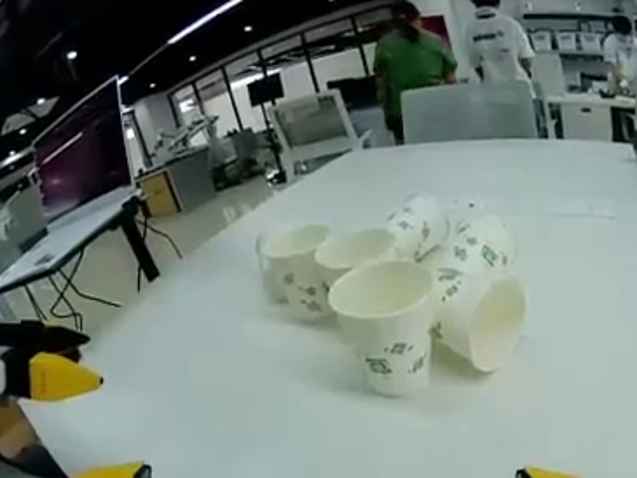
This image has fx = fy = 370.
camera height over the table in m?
It's 0.210 m up.
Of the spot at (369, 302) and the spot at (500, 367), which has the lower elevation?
The spot at (500, 367) is lower.
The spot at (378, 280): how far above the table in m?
It's 0.074 m up.
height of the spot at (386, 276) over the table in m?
Its height is 0.076 m.
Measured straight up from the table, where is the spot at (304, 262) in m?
Its height is 0.074 m.
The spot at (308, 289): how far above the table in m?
It's 0.043 m up.
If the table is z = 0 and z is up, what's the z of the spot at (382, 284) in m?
It's 0.071 m up.
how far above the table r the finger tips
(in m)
The drop is 0.098 m.
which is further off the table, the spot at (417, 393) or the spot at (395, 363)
It's the spot at (395, 363).
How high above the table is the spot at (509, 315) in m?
Its height is 0.035 m.
